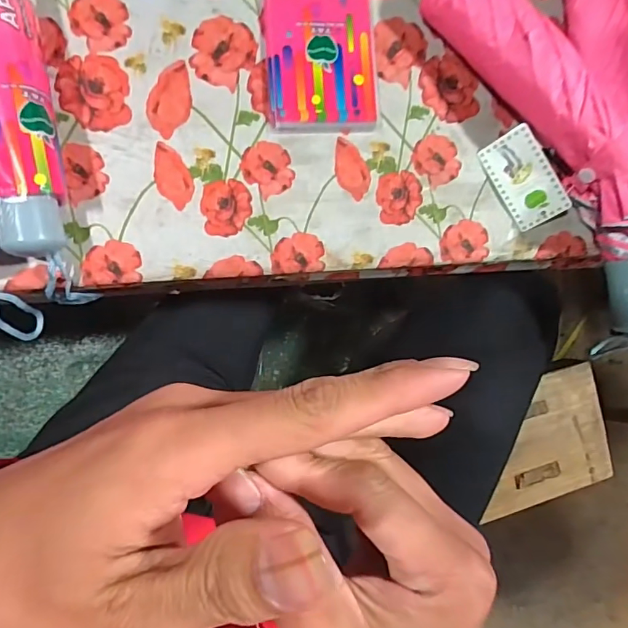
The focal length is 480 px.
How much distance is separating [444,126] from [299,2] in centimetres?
14.3

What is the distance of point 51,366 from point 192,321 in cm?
73.6

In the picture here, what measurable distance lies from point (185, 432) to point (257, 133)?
28.0 centimetres

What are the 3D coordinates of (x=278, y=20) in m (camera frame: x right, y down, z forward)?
(-0.026, -0.215, 0.356)

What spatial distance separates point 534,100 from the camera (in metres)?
0.349

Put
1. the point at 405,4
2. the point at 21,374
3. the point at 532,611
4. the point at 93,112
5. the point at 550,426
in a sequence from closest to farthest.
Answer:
1. the point at 93,112
2. the point at 405,4
3. the point at 550,426
4. the point at 21,374
5. the point at 532,611

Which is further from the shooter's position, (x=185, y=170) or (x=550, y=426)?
(x=550, y=426)

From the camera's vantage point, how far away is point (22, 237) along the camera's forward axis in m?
0.303

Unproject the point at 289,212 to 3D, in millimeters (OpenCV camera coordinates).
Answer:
(-19, -76, 361)

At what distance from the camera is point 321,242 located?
366 mm

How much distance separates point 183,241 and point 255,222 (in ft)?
0.175

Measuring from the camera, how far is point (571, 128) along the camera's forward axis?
34.4 centimetres

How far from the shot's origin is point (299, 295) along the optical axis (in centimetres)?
110.5

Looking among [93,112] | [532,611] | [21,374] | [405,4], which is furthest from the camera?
[532,611]

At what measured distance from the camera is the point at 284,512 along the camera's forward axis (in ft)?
0.565

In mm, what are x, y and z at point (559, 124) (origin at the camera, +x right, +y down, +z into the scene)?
(176, -135, 347)

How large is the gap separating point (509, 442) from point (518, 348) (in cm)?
8.4

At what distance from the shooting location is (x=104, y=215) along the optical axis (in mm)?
341

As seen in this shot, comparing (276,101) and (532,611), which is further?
(532,611)

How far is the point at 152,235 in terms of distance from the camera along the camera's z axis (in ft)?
1.135

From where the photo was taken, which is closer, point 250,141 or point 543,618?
point 250,141

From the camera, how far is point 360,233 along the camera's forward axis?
0.370 m

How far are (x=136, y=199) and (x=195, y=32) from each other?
12.8 cm
